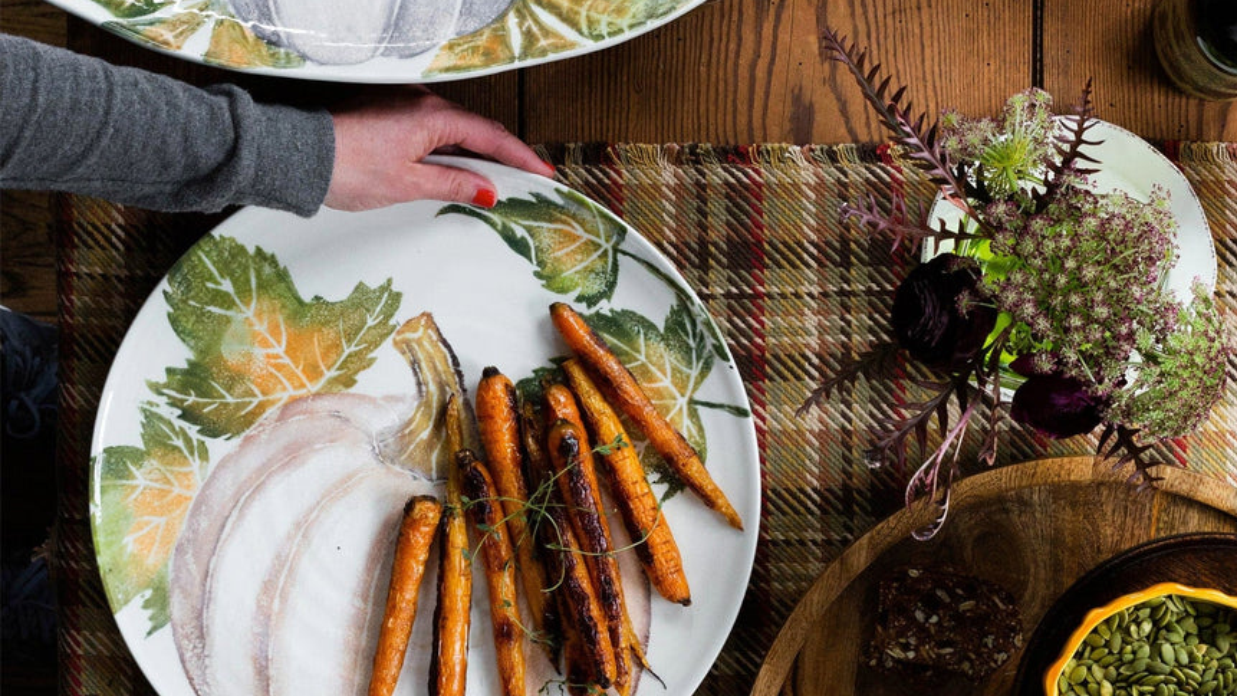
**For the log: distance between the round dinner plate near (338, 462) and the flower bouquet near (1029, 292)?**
The distance is about 39.0 centimeters.

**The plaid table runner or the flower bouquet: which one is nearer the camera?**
The flower bouquet is closer to the camera.

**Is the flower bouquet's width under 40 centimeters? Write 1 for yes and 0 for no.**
1

